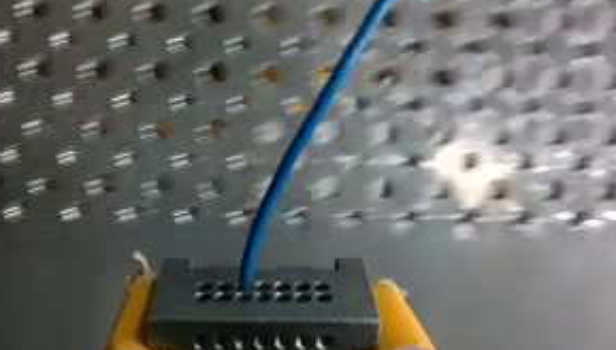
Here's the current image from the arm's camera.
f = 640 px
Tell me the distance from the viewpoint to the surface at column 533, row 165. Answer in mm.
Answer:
Approximately 237 millimeters.
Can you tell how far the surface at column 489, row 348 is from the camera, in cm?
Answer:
Approximately 24.1 centimeters.
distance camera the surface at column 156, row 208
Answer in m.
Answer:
Approximately 0.224 meters.
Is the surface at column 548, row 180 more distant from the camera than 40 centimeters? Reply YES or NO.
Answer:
NO.
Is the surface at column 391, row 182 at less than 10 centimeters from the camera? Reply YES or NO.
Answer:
NO.
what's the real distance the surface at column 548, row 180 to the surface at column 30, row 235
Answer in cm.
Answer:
Approximately 18.6 centimeters.
